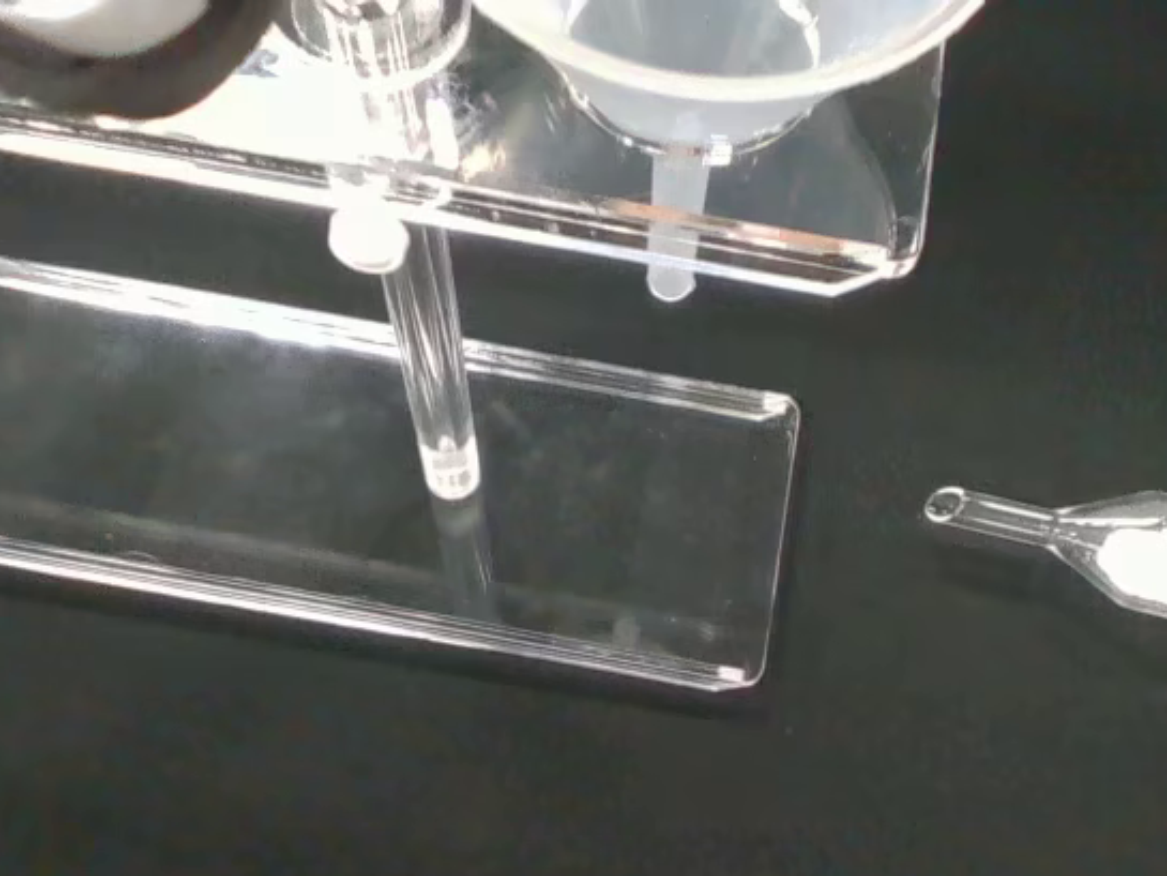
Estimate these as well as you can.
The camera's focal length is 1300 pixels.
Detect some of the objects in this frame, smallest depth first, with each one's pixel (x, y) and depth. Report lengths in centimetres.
white plastic funnel: [696, 82], 17.5 cm
clear glass tube: [390, 50], 22.3 cm

